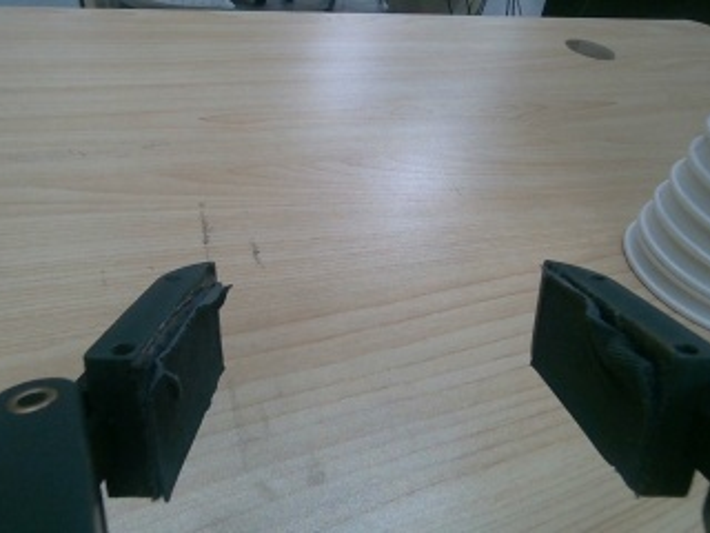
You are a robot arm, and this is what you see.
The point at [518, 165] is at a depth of 31cm.
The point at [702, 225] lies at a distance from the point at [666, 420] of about 18cm.
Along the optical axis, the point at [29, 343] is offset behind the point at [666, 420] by 9cm.
